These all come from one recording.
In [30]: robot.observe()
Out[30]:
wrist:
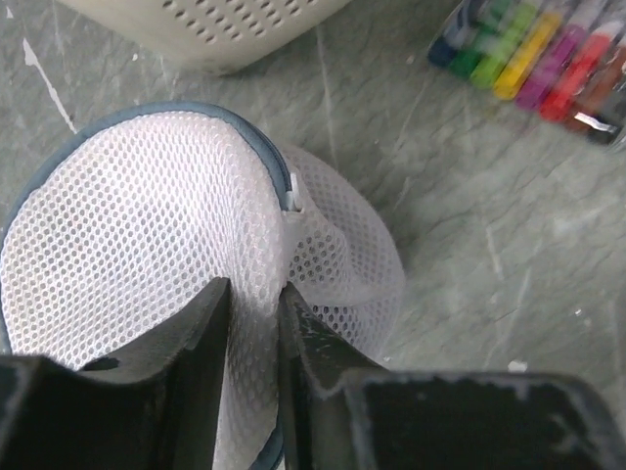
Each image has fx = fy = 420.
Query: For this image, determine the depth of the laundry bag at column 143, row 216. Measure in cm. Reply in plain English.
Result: Looks like 16.5 cm.
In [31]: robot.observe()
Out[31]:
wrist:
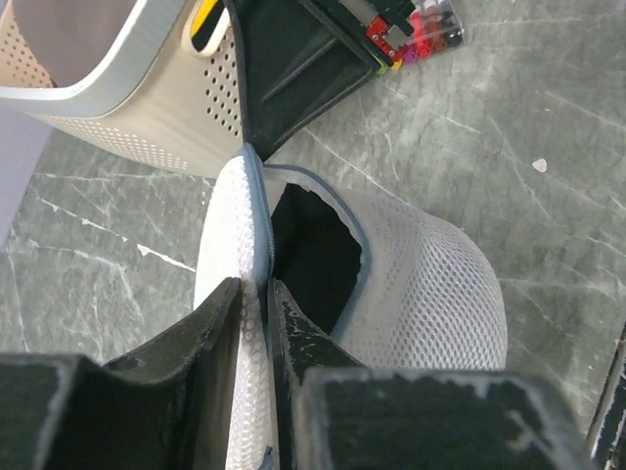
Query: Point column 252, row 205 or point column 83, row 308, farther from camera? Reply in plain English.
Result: Point column 83, row 308, I'd say.
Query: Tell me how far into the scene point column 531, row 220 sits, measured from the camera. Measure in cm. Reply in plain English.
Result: Looks like 31.3 cm.
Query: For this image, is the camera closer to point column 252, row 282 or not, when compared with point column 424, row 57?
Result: Yes
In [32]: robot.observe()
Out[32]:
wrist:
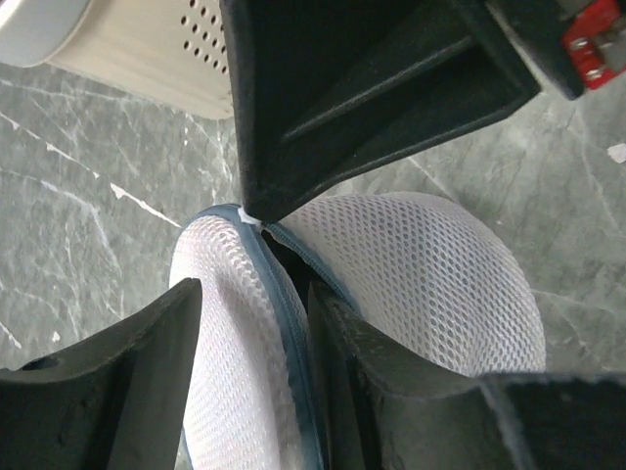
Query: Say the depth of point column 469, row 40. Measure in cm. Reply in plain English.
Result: It's roughly 7.7 cm from the lens.
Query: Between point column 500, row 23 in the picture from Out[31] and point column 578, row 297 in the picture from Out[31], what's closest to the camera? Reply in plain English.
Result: Point column 578, row 297 in the picture from Out[31], it seems.
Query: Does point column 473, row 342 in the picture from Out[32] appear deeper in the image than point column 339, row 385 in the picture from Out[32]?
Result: Yes
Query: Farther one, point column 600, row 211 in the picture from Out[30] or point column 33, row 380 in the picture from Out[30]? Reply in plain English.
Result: Point column 600, row 211 in the picture from Out[30] is the more distant one.
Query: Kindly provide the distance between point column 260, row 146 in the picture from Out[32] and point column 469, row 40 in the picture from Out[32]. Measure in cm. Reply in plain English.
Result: 5.0 cm or so.
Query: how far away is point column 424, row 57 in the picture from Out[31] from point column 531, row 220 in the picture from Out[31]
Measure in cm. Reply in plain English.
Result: My estimate is 16.8 cm.
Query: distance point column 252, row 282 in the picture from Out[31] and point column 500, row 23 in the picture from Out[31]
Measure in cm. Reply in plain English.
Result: Approximately 33.4 cm.
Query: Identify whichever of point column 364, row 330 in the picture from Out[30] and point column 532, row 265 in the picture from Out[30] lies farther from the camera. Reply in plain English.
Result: Point column 532, row 265 in the picture from Out[30] is farther.
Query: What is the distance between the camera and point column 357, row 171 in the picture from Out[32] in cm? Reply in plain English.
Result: About 11.5 cm.
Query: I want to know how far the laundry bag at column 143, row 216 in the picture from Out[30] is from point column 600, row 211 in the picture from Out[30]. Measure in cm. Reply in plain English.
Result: It comes to 22.5 cm.
